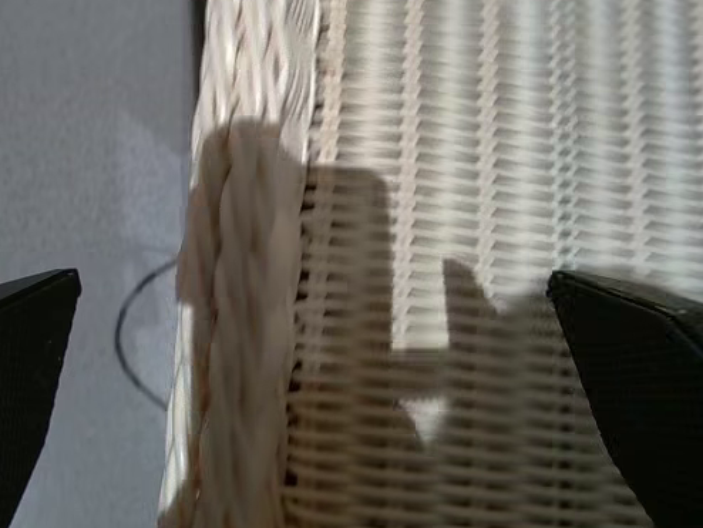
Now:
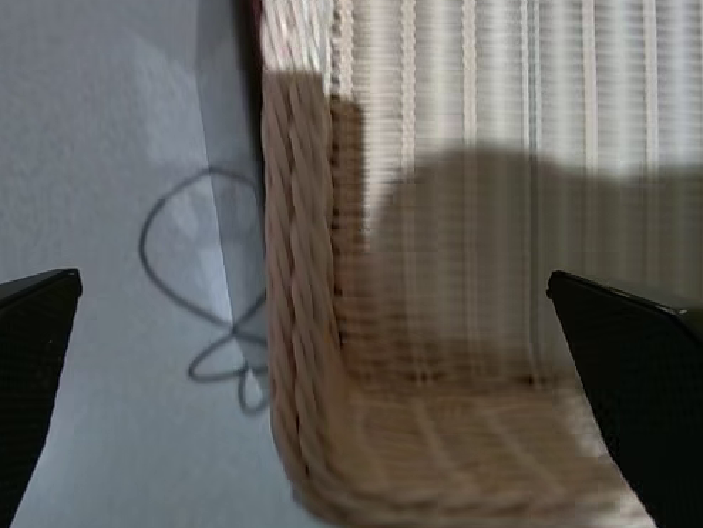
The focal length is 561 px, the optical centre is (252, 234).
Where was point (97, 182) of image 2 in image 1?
[61, 260]
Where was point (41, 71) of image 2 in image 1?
[18, 136]
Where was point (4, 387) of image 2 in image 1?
on the gripper
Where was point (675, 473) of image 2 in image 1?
on the gripper
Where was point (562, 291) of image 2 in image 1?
on the gripper
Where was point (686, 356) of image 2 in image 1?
on the gripper
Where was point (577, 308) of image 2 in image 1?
on the gripper
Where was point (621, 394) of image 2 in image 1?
on the gripper
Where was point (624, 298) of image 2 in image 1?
on the gripper
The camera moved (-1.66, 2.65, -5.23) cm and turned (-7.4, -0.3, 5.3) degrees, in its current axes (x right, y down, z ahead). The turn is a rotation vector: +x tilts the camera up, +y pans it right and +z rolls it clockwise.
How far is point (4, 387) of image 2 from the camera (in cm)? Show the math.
In image 1: it moves with the camera, so can't triangulate
Estimated depth: about 8.2 cm
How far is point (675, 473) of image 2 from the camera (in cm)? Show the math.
In image 1: it moves with the camera, so can't triangulate
Estimated depth: about 8.0 cm
